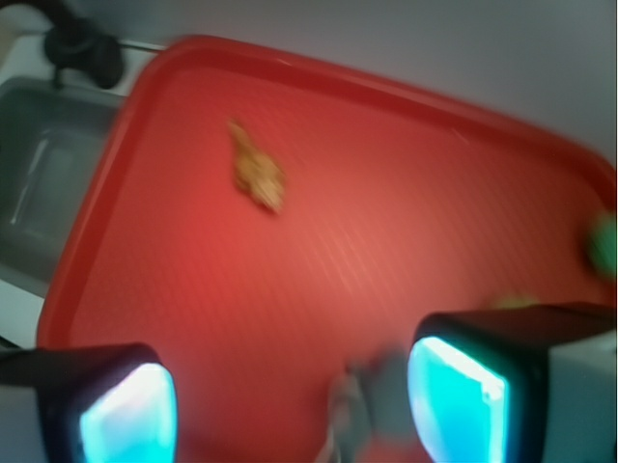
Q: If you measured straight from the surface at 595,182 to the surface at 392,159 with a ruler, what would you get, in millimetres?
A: 158 mm
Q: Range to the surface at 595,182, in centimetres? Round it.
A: 22 cm
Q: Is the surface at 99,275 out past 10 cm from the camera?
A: yes
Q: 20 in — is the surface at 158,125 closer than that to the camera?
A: yes
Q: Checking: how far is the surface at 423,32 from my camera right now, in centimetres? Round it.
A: 19 cm
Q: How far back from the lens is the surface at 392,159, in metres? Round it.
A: 0.24 m
